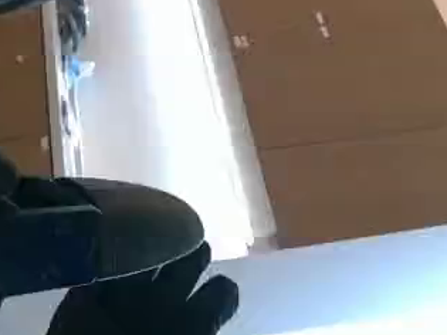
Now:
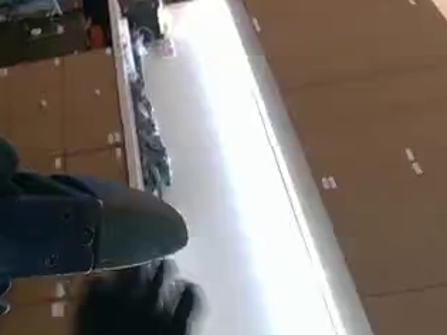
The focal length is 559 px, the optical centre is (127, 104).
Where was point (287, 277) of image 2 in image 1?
[193, 129]
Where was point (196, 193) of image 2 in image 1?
[112, 46]
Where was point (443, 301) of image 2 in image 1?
[329, 155]
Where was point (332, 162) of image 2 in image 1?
[247, 22]
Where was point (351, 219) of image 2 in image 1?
[258, 78]
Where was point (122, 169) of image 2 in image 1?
[37, 18]
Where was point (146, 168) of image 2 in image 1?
[63, 18]
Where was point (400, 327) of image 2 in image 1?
[289, 176]
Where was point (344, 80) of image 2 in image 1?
out of view
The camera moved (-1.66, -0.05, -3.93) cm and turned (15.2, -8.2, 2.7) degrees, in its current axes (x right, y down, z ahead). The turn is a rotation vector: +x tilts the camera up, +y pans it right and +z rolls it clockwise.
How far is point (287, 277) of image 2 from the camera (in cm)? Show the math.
Same point in image 1: (193, 129)
Lens distortion: small
Corrected for the turn = (193, 129) rotated by (-15.2, 8.2, -2.7) degrees = (287, 281)
Disparity in y = 281 - 277 = 4 px, too small to triangulate
Estimated depth ≈ 203.2 cm
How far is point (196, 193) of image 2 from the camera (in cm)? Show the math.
Same point in image 1: (112, 46)
Lens distortion: small
Corrected for the turn = (112, 46) rotated by (-15.2, 8.2, -2.7) degrees = (194, 194)
Disparity in x = 194 - 196 = -2 px, too small to triangulate
Estimated depth ≈ 232.9 cm
